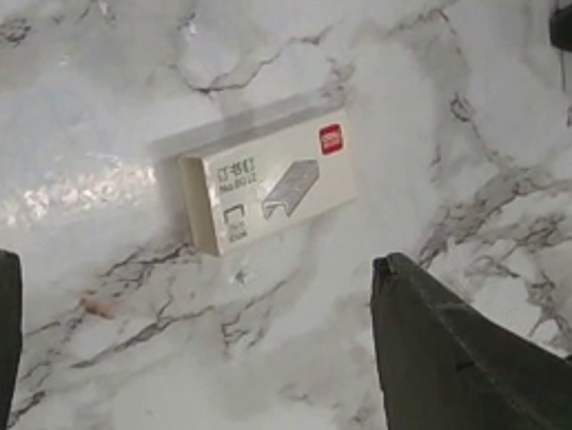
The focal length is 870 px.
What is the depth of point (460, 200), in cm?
33.0
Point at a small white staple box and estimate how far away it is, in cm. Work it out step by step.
Location: (269, 178)
Opposite edges: (253, 132), (287, 226)
Apparent size = √((287 - 253)² + (226 - 132)²) = 100 px
True size ≈ 3.1 cm
Depth = focal length × true size / apparent size = 870 × 3.1 / 100 = 27.0 cm
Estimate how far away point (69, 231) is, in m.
0.239
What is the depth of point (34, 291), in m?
0.236
